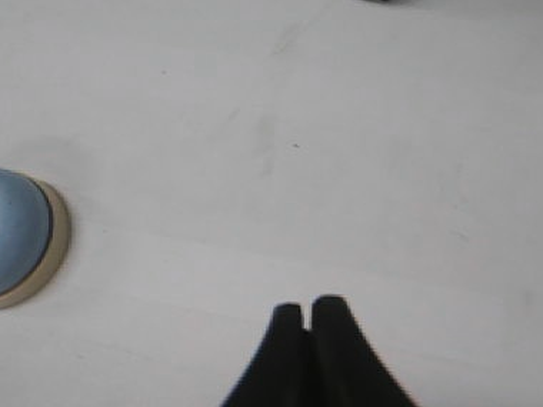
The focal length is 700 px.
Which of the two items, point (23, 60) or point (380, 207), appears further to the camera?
point (23, 60)

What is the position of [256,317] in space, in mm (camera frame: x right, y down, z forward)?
(-6, 50, 312)

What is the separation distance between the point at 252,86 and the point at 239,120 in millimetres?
19

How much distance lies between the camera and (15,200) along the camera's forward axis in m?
0.310

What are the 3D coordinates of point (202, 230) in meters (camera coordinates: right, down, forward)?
(-0.032, 0.012, 0.327)

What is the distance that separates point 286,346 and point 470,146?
0.802 ft

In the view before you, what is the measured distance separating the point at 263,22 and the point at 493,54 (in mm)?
115

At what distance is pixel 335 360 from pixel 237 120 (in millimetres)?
257

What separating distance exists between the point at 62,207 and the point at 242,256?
0.289ft

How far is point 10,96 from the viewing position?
362 mm

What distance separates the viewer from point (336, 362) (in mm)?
92

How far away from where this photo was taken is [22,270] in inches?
12.20

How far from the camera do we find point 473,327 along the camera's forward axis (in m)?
0.296

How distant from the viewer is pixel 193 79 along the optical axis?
351 mm

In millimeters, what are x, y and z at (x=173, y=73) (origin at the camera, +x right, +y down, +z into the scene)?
(-49, -65, 353)

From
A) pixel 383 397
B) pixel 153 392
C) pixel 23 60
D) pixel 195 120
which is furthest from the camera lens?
pixel 23 60

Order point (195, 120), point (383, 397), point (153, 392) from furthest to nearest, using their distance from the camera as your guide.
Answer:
1. point (195, 120)
2. point (153, 392)
3. point (383, 397)

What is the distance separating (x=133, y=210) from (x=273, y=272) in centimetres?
7.3

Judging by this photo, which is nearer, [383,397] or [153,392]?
[383,397]

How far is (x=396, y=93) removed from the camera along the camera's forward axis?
1.091ft

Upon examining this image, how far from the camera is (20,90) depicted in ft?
1.189

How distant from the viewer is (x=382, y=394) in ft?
0.276

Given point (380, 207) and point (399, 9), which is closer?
point (380, 207)
